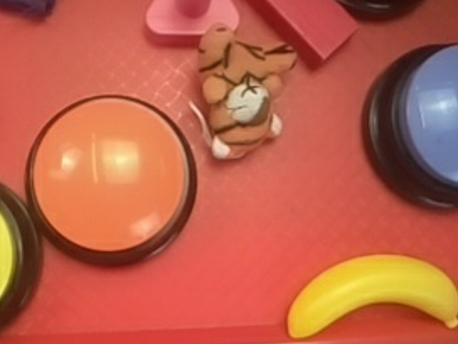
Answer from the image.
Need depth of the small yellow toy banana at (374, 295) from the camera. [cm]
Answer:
That's 27.1 cm.
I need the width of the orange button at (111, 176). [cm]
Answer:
Around 7.9 cm, I'd say.
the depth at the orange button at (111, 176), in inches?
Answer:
10.2 in or so.
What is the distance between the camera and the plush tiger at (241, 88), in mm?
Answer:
The depth is 264 mm.
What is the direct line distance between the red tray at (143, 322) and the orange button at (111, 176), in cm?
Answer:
I get 7.9 cm.
